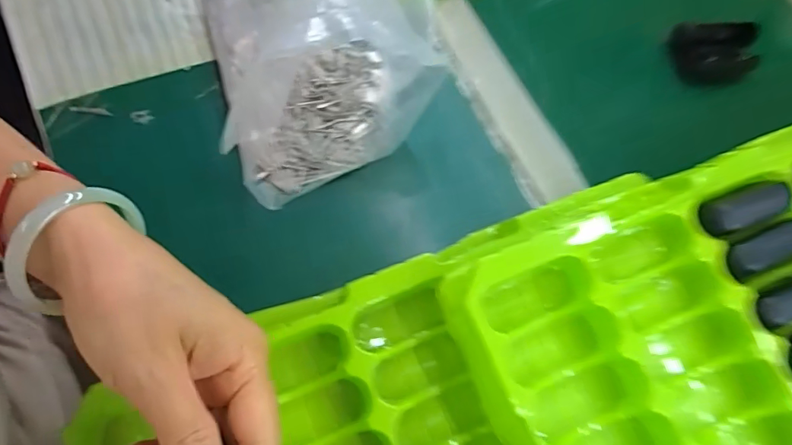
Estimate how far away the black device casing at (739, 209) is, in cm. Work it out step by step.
Endpoints: (699, 223), (791, 192)
True size ≈ 5.8 cm
Apparent size = √((791 - 699)² + (223 - 192)²) = 97 px
Focal length ≈ 480 px
Distance = focal length × true size / apparent size = 480 × 5.8 / 97 = 28.7 cm
